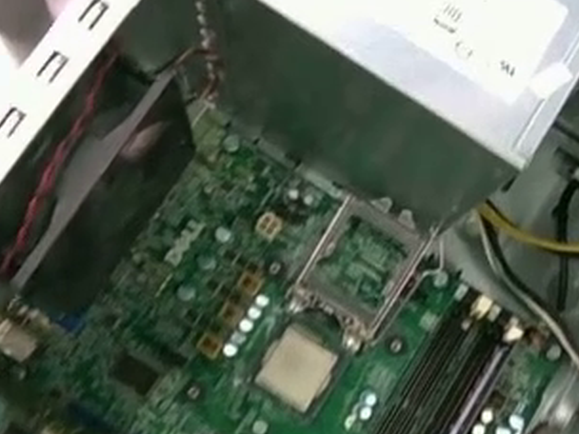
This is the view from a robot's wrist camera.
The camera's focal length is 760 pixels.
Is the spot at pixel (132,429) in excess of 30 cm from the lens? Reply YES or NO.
YES
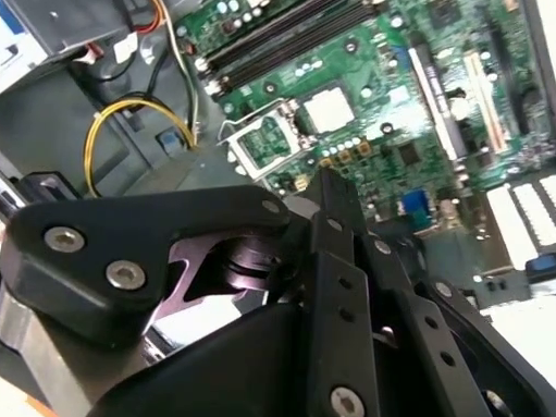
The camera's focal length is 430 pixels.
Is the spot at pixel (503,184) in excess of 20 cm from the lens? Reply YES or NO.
YES
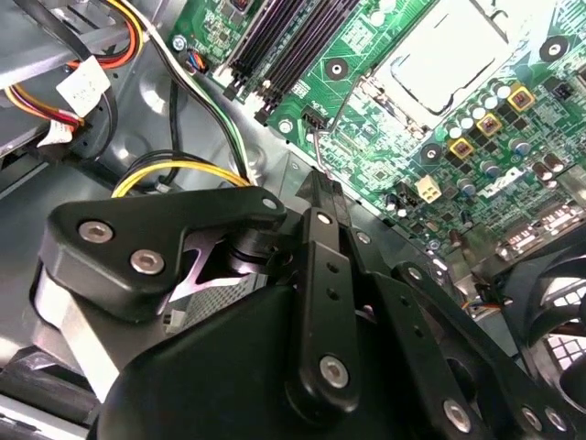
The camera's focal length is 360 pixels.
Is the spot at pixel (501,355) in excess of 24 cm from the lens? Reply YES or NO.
NO
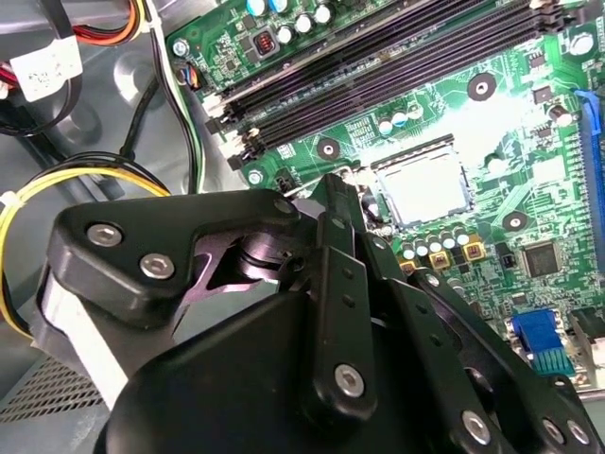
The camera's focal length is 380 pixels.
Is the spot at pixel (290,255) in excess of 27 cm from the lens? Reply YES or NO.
NO
